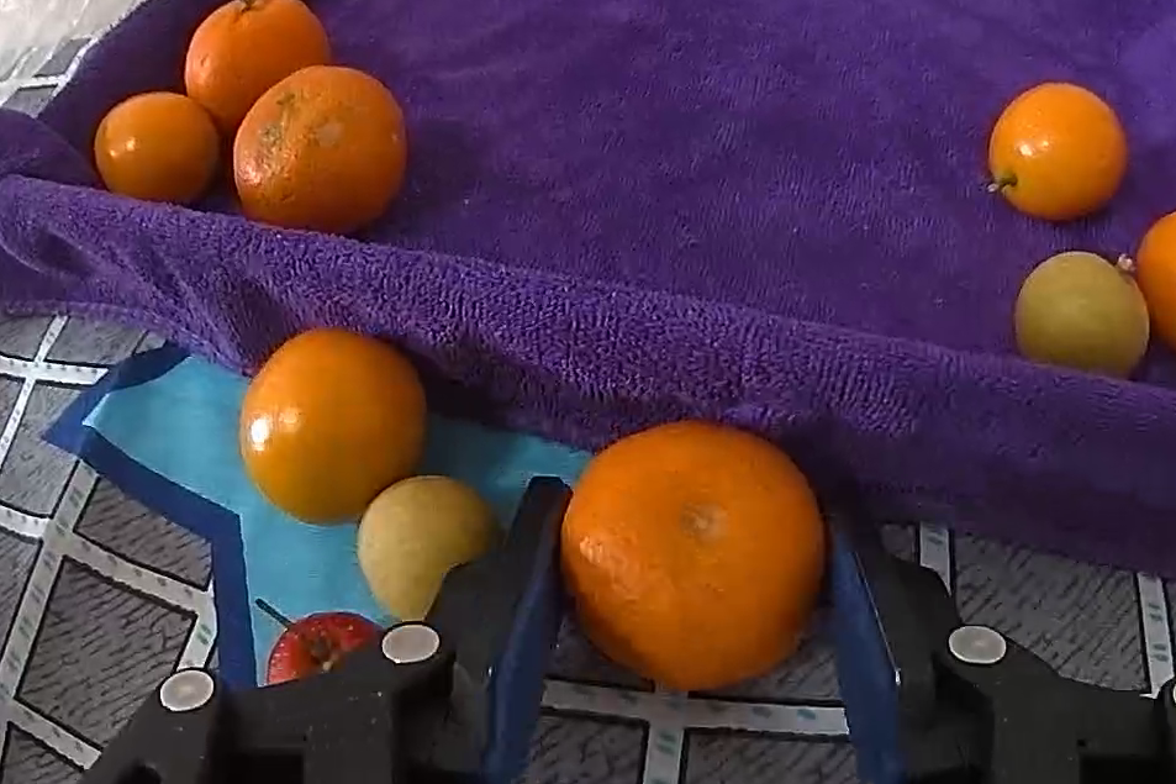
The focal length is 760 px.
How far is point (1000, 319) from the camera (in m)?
0.145
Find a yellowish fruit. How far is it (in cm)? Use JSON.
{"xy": [421, 527], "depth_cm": 10.5}
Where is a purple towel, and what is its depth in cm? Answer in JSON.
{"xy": [702, 93], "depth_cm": 18.9}
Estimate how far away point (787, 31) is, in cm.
20.8
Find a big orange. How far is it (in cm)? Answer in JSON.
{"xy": [318, 154], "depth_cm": 14.0}
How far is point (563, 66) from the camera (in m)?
0.197
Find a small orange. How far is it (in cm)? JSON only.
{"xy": [689, 527], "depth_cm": 9.7}
